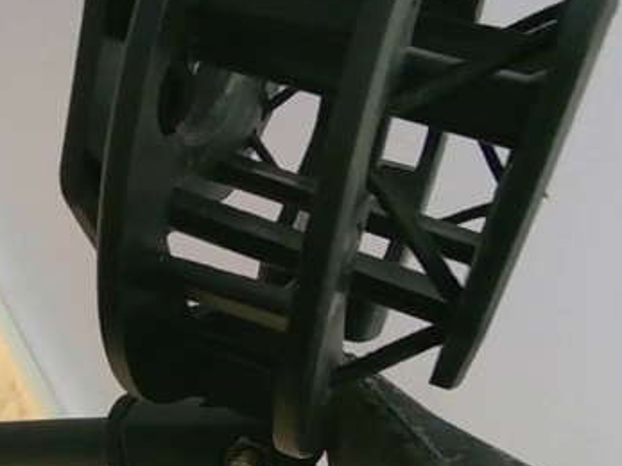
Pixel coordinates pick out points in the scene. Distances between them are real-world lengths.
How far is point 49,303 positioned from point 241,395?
41.7 centimetres

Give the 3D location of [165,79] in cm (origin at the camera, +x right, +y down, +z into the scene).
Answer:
(-1.8, -1.9, 9.4)

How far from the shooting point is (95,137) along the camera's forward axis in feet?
0.321

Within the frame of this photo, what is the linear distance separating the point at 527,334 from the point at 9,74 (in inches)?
12.68

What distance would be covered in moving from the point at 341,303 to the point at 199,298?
0.019m

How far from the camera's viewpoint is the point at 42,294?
1.596ft

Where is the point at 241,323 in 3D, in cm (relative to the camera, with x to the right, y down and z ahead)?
(-1.0, 1.2, 10.5)

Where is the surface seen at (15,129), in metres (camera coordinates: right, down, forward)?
(-0.171, -0.060, 0.425)

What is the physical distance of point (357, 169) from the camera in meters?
0.084

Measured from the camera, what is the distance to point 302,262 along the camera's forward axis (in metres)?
0.088

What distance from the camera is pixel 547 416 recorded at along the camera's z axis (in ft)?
1.573

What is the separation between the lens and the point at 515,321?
44.7 cm

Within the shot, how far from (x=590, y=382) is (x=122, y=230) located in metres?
0.418

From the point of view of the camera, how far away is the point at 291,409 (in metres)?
0.096

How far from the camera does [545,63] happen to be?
3.57 inches

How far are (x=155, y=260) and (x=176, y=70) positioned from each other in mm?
25

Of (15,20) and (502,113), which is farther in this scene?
(15,20)

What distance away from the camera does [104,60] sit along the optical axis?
95 millimetres

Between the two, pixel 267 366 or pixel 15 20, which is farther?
pixel 15 20

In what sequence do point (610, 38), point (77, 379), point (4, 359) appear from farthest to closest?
point (77, 379)
point (4, 359)
point (610, 38)

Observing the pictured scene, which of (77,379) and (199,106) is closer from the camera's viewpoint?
(199,106)

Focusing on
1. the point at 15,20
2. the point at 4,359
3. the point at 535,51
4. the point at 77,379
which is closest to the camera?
the point at 535,51

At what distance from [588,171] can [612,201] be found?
20 mm
